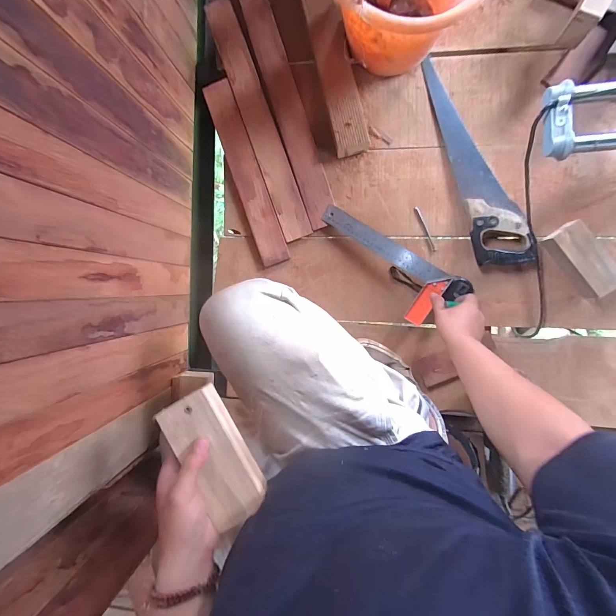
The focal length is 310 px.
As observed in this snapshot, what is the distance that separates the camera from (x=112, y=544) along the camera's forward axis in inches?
17.59

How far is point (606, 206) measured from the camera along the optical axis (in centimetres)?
65.8

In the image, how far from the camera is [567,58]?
2.048ft

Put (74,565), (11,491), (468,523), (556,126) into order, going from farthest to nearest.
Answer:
(556,126) > (74,565) > (11,491) > (468,523)

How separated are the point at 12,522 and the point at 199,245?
67.5 cm

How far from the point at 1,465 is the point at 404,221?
2.448ft

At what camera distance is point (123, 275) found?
19.99 inches

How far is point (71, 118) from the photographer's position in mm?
394

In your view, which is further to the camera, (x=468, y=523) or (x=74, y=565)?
(x=74, y=565)

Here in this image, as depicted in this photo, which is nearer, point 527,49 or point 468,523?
point 468,523

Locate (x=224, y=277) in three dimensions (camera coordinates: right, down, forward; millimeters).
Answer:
(-200, -72, 741)

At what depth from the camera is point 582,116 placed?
657mm

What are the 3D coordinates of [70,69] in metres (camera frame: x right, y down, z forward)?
(-0.306, -0.307, 0.390)

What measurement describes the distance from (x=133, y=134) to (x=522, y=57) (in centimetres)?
78.6

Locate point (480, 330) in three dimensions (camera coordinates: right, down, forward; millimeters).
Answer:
(301, 40, 557)

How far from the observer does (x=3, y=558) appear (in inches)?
13.22

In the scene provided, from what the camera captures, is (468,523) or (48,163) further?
(48,163)

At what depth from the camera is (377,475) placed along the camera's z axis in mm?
316

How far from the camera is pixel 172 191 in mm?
636

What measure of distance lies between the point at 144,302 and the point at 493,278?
2.325ft

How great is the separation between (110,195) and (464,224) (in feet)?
2.191

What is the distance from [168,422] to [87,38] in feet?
1.703

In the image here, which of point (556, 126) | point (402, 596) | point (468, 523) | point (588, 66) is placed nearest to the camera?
point (402, 596)
